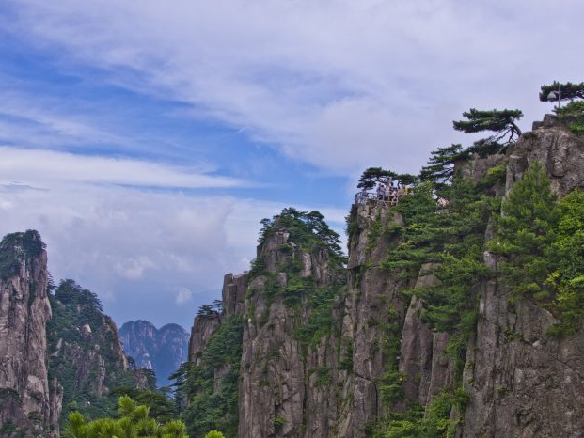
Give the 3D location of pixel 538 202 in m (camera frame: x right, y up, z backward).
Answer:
(10.97, 0.73, -29.96)

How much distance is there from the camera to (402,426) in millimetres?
36445

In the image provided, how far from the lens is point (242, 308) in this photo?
7286cm

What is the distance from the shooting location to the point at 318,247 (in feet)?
234

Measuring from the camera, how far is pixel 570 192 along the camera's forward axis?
31.6 metres

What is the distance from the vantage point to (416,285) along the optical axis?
4182 cm

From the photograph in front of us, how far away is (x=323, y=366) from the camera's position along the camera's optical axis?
5833 cm

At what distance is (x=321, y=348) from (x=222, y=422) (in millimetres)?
14391

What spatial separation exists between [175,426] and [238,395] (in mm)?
47599

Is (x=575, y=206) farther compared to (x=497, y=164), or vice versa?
(x=497, y=164)

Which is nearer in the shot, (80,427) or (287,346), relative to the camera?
(80,427)

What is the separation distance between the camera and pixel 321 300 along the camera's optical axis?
65.4 m

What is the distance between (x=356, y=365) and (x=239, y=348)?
85.6 ft

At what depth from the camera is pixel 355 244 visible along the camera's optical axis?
2035 inches

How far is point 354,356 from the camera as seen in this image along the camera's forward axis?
47.4 metres

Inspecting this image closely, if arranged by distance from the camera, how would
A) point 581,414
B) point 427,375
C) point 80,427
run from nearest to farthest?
point 80,427 < point 581,414 < point 427,375

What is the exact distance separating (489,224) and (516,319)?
5643 mm

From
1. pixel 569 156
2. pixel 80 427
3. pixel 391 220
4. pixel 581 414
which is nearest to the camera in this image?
pixel 80 427

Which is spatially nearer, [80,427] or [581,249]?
[80,427]

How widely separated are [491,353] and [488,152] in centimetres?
1710

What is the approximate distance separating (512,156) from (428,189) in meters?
13.8

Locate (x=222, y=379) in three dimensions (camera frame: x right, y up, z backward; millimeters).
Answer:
(-7243, -16693, -69516)

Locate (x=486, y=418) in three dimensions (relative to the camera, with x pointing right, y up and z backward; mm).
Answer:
(8444, -8670, -29156)
